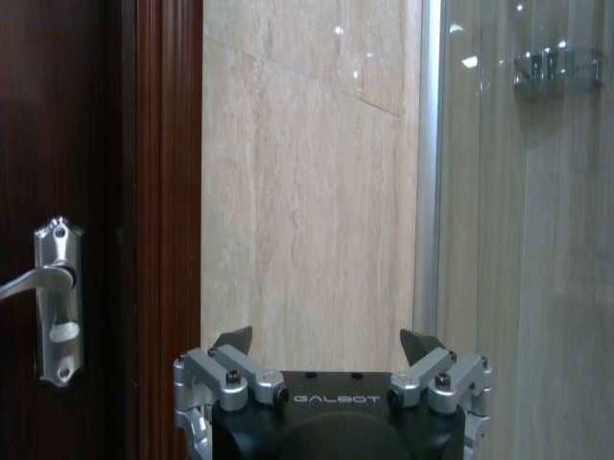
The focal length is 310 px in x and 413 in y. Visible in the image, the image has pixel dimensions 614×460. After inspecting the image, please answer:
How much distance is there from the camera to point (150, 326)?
0.328 m

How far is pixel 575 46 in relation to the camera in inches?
20.01

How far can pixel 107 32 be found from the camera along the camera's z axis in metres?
0.365

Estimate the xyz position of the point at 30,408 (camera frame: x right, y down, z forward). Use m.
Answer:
(-0.317, 0.148, 0.352)

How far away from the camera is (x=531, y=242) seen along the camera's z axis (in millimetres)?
546

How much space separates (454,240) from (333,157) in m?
0.313

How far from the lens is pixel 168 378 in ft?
1.112

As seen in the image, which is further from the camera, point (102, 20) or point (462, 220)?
point (462, 220)

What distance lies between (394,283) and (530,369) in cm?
25.7

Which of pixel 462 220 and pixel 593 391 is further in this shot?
pixel 462 220

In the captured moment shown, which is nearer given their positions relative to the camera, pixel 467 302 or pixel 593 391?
pixel 593 391

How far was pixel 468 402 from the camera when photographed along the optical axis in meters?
0.144

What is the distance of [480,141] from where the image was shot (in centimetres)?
61.2

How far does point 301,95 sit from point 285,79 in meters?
0.032

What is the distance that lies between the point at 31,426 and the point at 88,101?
29.0 cm

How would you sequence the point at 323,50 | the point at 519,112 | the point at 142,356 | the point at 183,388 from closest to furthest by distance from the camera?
the point at 183,388 → the point at 142,356 → the point at 323,50 → the point at 519,112

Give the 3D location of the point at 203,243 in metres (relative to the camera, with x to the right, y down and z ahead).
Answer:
(-0.127, 0.008, 0.372)

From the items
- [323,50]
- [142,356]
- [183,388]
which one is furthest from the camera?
[323,50]

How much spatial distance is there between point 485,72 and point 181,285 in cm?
62.3

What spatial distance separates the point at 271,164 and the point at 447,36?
48.5 centimetres

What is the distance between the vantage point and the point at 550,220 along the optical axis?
0.529 meters

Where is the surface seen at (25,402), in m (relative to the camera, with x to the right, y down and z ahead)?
(-0.319, 0.142, 0.349)

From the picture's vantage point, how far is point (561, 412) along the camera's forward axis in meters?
0.513
